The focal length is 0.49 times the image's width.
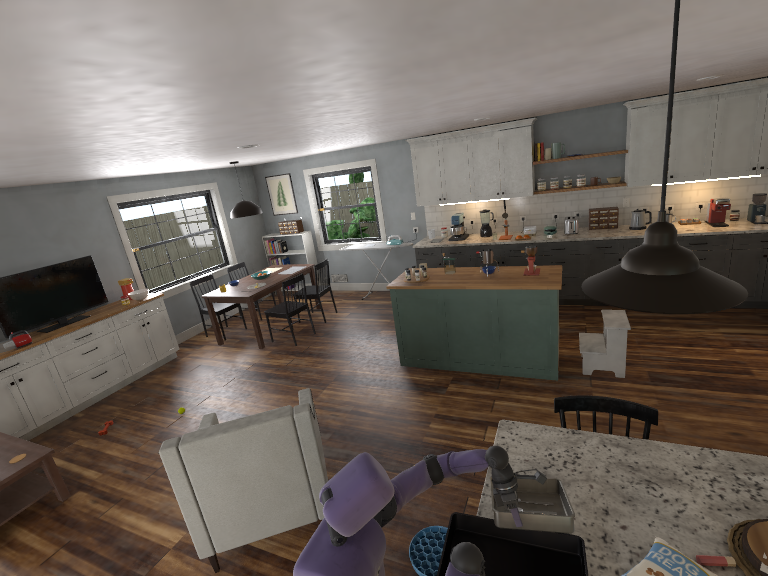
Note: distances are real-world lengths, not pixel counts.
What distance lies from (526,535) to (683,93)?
4.87m

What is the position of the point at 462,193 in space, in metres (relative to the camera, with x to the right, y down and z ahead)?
(1.091, -1.313, 5.429)

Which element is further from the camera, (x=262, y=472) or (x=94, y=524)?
(x=94, y=524)

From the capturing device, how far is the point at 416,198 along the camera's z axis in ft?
18.73

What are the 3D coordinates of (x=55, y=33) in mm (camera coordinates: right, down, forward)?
(-602, -467, 716)

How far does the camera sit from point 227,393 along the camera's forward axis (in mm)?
4193

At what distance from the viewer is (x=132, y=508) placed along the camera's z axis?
2815mm

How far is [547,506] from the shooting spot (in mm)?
1188

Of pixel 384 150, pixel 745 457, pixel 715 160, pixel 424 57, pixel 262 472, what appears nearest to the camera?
pixel 424 57

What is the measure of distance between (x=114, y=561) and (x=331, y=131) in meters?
3.30

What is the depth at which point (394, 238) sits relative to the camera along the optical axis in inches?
253.14

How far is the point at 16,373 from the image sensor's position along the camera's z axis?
3.69 m

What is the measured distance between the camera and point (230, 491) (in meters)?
2.10

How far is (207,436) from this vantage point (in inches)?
78.74

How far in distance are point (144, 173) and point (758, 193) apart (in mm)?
7189

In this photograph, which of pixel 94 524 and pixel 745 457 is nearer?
pixel 745 457

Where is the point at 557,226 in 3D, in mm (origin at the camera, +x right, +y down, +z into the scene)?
(2387, -846, 5374)

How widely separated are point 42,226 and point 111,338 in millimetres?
1411

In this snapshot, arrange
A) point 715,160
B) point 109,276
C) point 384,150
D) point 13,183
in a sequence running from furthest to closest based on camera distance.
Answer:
point 384,150, point 109,276, point 715,160, point 13,183

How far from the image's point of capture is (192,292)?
19.664 ft

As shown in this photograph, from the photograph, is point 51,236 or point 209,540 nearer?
point 209,540

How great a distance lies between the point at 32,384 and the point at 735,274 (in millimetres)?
7336

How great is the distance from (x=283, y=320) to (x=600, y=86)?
16.245 feet
